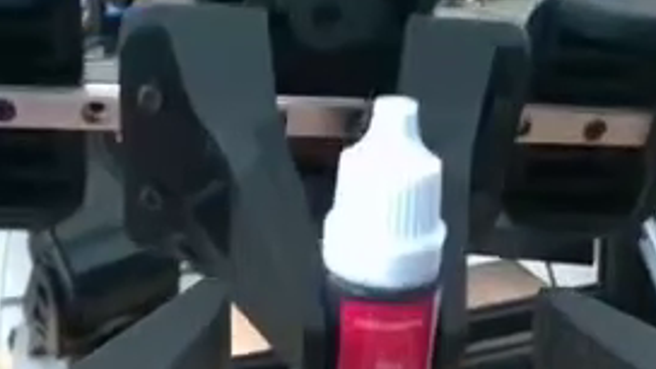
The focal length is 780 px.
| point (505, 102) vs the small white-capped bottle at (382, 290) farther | Point (505, 102) |
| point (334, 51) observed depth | 19 centimeters |
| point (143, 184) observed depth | 17 centimeters |
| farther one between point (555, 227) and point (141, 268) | Point (141, 268) |
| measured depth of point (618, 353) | 8 centimeters |
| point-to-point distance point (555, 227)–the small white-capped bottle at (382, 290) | 12 centimeters |
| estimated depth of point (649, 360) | 8 centimeters |
